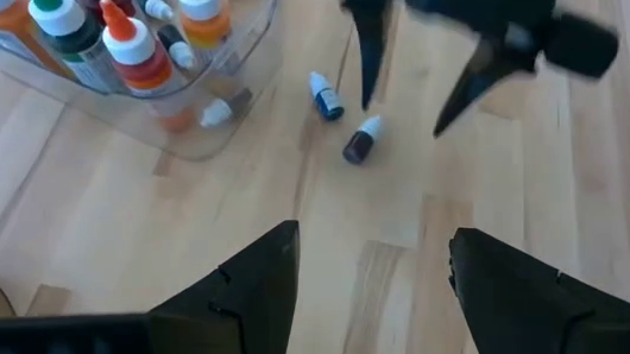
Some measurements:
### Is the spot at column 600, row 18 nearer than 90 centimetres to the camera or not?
yes

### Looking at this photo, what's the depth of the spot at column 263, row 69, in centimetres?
Roughly 36.6 centimetres.

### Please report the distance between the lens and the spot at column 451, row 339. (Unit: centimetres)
Around 27.6 centimetres.

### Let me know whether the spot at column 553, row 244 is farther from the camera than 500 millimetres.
no

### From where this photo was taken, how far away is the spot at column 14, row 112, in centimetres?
Roughly 34.4 centimetres from the viewpoint.

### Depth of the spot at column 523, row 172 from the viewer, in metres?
I'd estimate 0.328 metres.

